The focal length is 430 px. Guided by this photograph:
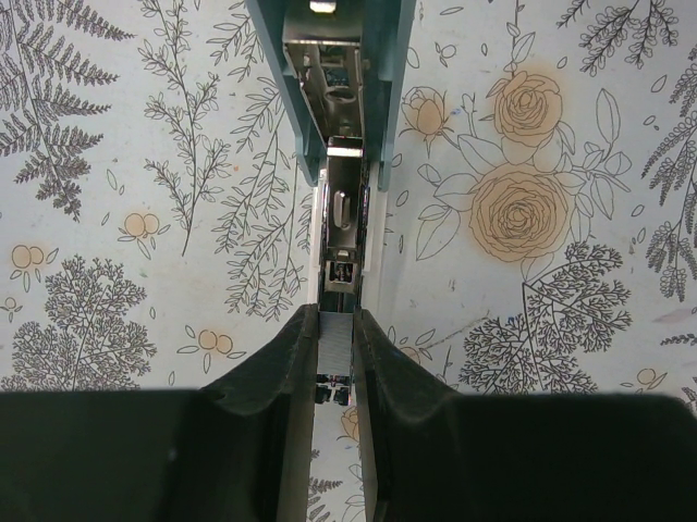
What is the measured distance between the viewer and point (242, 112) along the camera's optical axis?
175mm

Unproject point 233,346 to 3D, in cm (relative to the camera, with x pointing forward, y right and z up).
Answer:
(19.6, -4.9, -3.7)

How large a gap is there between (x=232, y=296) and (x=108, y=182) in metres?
0.07

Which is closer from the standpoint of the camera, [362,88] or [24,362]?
[362,88]

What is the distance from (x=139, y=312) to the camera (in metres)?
0.20

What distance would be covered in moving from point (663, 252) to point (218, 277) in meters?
0.19

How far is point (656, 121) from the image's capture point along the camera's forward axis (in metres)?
0.16

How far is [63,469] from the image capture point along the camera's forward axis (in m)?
0.03

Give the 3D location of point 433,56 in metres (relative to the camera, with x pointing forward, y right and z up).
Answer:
(0.164, 0.036, 0.081)

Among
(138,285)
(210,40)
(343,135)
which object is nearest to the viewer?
(343,135)

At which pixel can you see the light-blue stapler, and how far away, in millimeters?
[391, 76], 98 millimeters

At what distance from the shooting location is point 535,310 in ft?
0.59

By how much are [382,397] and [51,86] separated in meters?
0.20

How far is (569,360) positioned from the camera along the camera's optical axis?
0.600ft

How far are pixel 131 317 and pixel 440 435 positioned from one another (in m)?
0.19

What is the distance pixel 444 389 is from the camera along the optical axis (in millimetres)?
77

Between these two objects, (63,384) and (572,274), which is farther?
(63,384)

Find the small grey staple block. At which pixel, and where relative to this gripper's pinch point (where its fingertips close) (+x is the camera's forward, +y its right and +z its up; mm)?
[335,343], offset (13, 0, -12)

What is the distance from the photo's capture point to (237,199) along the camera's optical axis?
18.3cm
